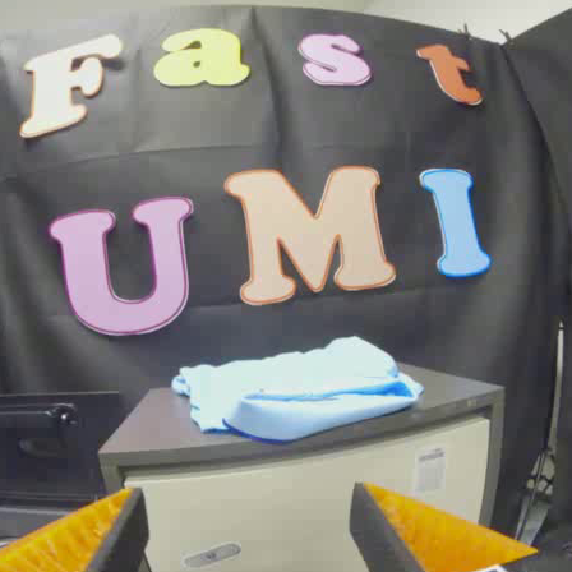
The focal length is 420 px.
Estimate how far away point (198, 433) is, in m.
0.36
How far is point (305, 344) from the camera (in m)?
0.84
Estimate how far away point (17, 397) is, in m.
0.57
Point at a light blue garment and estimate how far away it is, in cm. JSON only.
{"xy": [289, 396], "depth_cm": 34.1}
